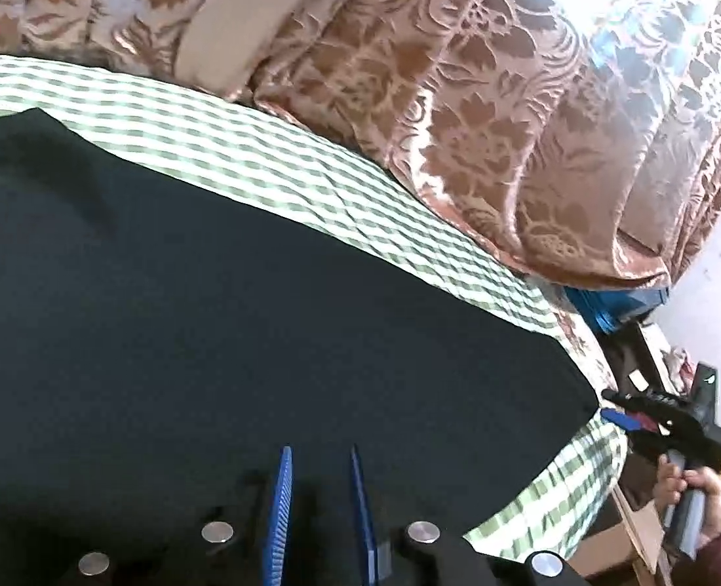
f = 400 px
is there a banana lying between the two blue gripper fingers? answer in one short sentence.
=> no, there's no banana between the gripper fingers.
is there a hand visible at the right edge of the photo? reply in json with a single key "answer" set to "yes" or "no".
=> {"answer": "yes"}
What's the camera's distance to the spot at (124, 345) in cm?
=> 13.9 cm
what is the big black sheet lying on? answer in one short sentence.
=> it's lying on a green and white checkered cloth.
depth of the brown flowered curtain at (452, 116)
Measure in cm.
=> 55.8 cm
